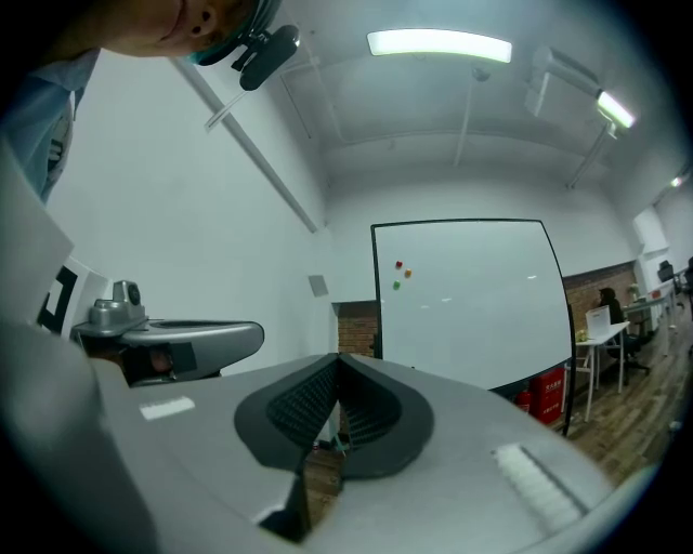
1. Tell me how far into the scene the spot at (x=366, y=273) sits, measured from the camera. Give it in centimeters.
153
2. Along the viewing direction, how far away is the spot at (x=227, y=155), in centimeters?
66
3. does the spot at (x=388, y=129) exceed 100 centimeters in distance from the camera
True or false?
true
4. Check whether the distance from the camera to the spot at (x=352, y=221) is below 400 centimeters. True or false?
true
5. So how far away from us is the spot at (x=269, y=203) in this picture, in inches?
40
